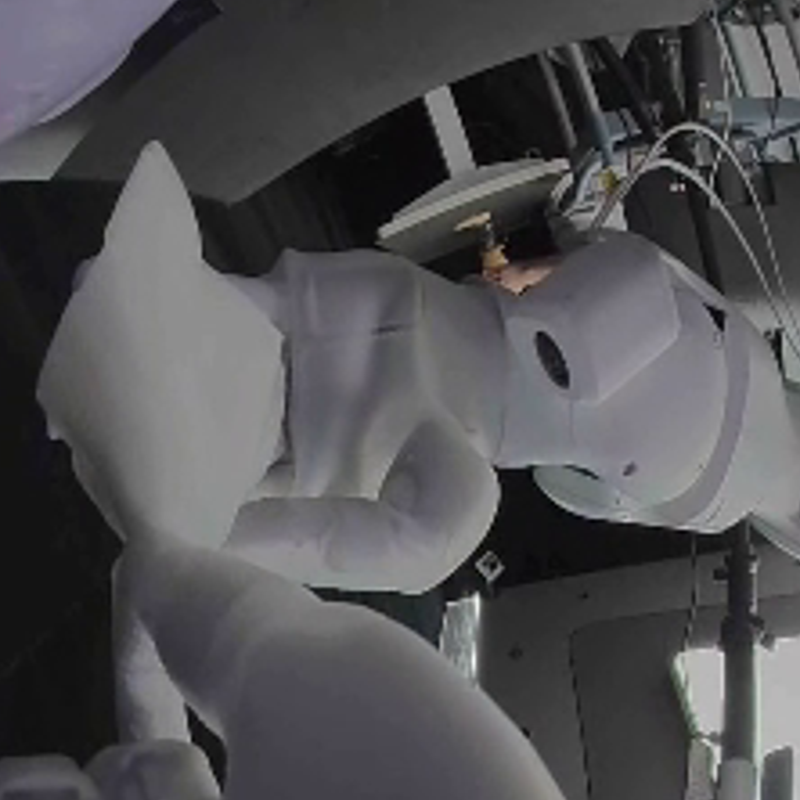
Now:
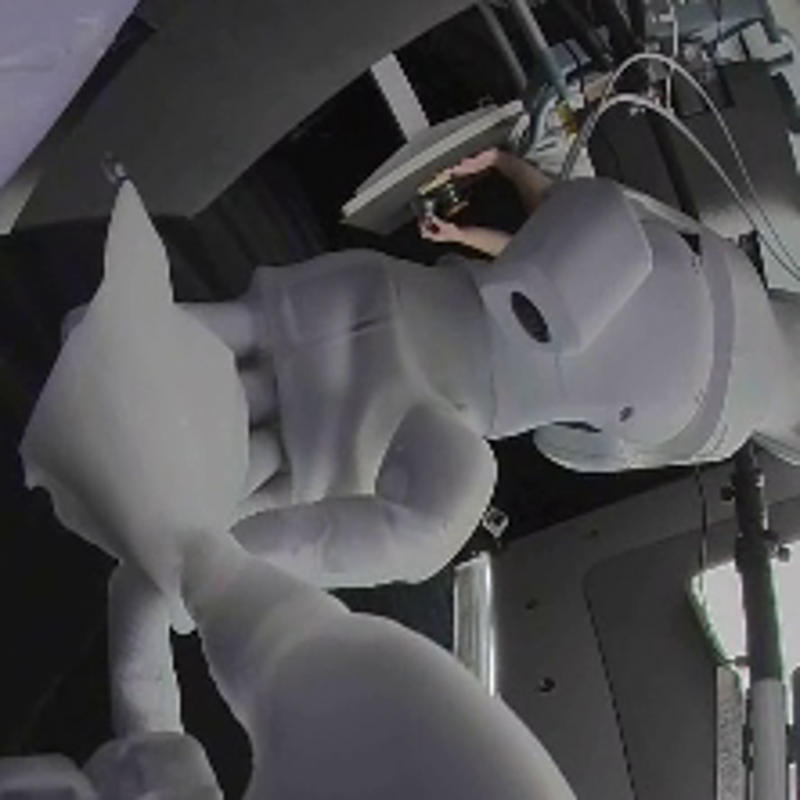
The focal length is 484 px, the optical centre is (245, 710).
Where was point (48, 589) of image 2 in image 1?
[40, 546]
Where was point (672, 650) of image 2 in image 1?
[648, 721]
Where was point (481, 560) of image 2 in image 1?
[472, 600]
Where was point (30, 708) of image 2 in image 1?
[8, 661]
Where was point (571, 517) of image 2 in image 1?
[564, 575]
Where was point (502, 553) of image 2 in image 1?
[493, 598]
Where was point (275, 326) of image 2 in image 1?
[297, 312]
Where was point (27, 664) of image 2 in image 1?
[10, 617]
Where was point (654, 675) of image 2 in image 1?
[627, 743]
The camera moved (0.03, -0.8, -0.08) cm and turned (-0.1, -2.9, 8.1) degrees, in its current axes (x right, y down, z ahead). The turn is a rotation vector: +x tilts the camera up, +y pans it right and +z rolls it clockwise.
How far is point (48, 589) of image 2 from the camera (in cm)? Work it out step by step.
Same point in image 1: (40, 546)
Lens distortion: too large to triangulate
Depth ~ 64.4 cm
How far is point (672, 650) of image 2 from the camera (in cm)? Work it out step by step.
Same point in image 1: (648, 721)
Lens distortion: too large to triangulate
Depth ~ 145.4 cm
